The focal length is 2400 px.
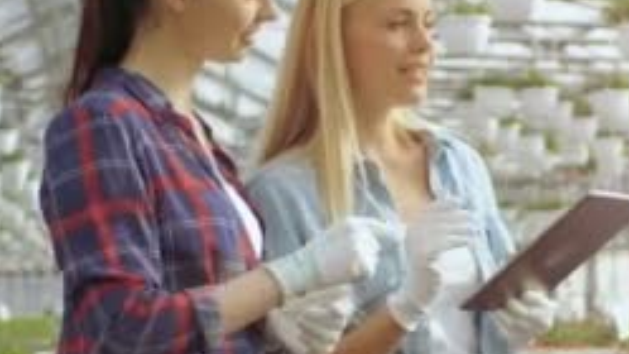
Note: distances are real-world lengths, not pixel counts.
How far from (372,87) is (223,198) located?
0.96 ft

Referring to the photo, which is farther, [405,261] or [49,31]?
[49,31]

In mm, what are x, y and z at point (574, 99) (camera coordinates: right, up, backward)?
(1737, 516, -16005)

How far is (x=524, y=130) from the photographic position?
18.3 metres

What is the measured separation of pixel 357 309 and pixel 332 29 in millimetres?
277

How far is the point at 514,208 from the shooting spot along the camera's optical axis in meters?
27.4

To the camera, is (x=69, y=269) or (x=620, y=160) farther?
(x=620, y=160)

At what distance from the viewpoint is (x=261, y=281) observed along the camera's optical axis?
82.1 inches

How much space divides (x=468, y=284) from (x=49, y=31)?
2136 cm

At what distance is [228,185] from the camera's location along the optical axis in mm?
2211

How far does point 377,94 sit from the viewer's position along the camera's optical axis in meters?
2.40

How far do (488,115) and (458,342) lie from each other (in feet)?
41.4

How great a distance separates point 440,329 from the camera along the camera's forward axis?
7.75ft

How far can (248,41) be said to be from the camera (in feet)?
7.34

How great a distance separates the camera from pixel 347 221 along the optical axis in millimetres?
2114

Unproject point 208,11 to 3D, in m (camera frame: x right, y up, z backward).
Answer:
(-0.10, 0.15, -2.19)

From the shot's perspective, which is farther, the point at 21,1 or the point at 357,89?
the point at 21,1

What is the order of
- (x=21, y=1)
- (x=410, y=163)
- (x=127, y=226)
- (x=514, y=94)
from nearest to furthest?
(x=127, y=226), (x=410, y=163), (x=514, y=94), (x=21, y=1)

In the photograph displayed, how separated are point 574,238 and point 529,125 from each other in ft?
52.1

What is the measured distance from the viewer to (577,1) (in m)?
14.6

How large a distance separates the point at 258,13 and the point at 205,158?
0.47 ft

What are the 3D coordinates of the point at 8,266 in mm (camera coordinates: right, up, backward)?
(-8092, -2381, -64407)

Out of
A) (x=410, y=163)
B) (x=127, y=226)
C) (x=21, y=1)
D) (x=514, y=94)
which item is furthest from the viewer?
(x=21, y=1)
